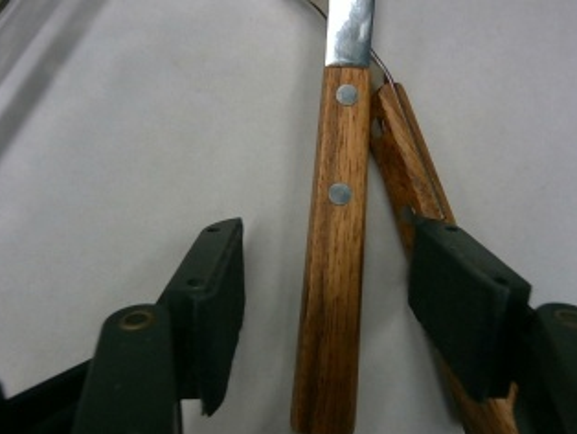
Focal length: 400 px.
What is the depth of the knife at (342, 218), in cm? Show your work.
Real size ≈ 1.4 cm
Endpoints: (310, 216), (365, 220)
Size in the image = √((365 − 310)² + (220 − 216)²) = 55 px
Depth = focal length × real size / size in the image = 400 × 1.4 / 55 = 10.2 cm
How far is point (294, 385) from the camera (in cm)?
10.2
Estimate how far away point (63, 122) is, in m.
0.120
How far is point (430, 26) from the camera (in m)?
0.132
